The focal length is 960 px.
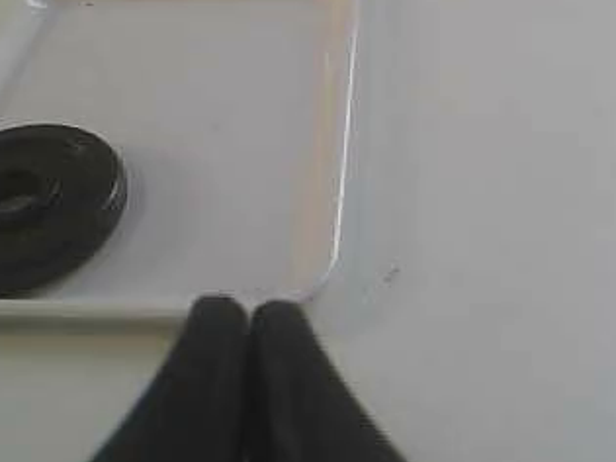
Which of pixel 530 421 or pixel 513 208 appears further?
pixel 513 208

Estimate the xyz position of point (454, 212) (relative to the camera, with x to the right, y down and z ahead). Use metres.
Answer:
(0.057, -0.008, 0.380)

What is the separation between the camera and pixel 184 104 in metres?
0.454

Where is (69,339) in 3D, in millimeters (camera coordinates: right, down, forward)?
(-86, 39, 352)

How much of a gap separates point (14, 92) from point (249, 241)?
17.5cm

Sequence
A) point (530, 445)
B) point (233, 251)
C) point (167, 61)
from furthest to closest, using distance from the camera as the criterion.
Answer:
1. point (167, 61)
2. point (233, 251)
3. point (530, 445)

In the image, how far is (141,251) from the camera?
0.382 meters

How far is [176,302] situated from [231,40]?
186 millimetres

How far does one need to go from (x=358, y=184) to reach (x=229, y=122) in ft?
0.254

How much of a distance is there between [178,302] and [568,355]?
0.440ft

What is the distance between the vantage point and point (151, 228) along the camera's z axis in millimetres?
392

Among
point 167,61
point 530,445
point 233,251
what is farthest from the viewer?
point 167,61

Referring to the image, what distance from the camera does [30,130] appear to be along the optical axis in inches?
16.97

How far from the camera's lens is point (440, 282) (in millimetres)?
354

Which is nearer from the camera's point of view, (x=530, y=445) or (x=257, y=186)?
(x=530, y=445)

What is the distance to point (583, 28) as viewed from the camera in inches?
18.32

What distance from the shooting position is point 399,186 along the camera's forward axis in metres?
0.394

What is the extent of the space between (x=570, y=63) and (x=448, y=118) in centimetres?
6.8

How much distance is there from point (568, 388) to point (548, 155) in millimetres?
115

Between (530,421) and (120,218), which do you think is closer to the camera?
(530,421)

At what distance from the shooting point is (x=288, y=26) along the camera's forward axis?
49.7 cm

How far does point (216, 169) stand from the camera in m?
0.415

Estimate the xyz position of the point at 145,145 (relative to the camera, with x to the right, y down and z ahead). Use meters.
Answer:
(-0.073, -0.038, 0.432)
